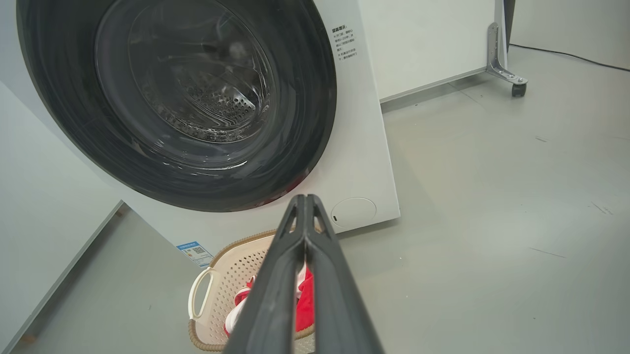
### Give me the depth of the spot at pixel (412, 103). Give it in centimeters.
111.6

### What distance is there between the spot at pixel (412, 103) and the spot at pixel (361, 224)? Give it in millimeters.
768

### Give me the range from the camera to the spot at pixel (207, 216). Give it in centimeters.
58.1

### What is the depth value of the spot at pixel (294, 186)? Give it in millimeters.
499

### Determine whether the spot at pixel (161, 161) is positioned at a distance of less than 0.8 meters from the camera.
yes

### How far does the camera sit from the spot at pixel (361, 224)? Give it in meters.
0.631

